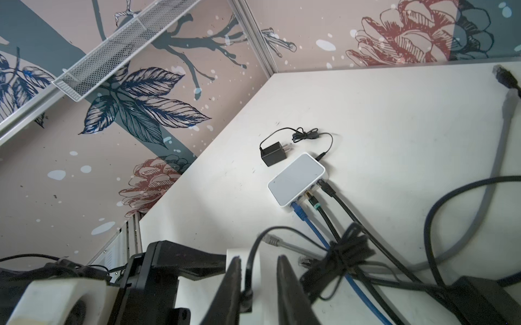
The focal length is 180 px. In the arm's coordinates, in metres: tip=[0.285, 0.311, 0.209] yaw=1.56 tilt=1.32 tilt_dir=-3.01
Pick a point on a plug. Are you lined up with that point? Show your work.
Plug: pixel (273, 153)
Going straight down, the gripper lands at: (336, 320)
Error right in the picture ~ -0.047 m
Error up in the picture ~ 0.271 m
Picture right, in the arm's axes = (cos(yaw), sin(yaw)) = (cos(1.56), sin(1.56)) = (0.011, 1.000)
Picture up, in the arm's axes = (-sin(yaw), cos(yaw)) = (-1.000, 0.011)
Move = error right * picture right + error up * picture up = -0.047 * (0.011, 1.000) + 0.271 * (-1.000, 0.011) = (-0.272, -0.044) m
Goal = tip + move = (0.285, 0.311) + (-0.272, -0.044) = (0.013, 0.267) m
Length of the move = sqrt((-0.272)**2 + (-0.044)**2) = 0.276 m
Lined up (within 0.02 m)? 0.276 >= 0.02, so no
